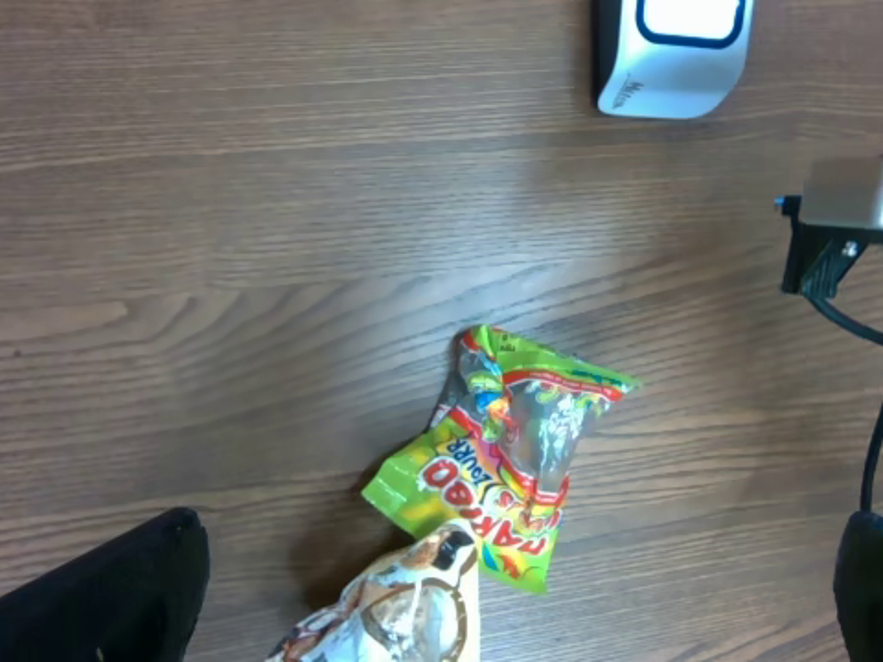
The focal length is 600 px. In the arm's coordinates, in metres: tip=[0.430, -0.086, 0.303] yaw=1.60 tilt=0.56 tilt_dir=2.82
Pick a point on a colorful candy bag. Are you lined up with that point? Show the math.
Colorful candy bag: pixel (481, 471)
Where the gripper would land: (414, 412)
Gap right in the picture ~ 0.039 m
Gap up in the picture ~ -0.033 m
Picture right, in the arm's axes = (cos(yaw), sin(yaw)) = (cos(1.60), sin(1.60)) = (-0.029, 1.000)
Picture up, in the arm's axes = (-sin(yaw), cos(yaw)) = (-1.000, -0.029)
Move = gap right * picture right + gap up * picture up = 0.039 * (-0.029, 1.000) + (-0.033) * (-1.000, -0.029) = (0.032, 0.040) m
Target = tip + move = (0.430, -0.086) + (0.032, 0.040) = (0.462, -0.046) m
Length of the move = sqrt(0.032**2 + 0.040**2) = 0.051 m
Lined up (within 0.02 m)? 0.051 >= 0.02, so no
